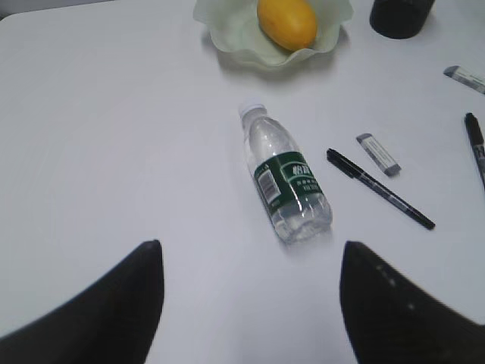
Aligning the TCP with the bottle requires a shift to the right.
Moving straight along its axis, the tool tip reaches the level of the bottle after 222 millimeters.
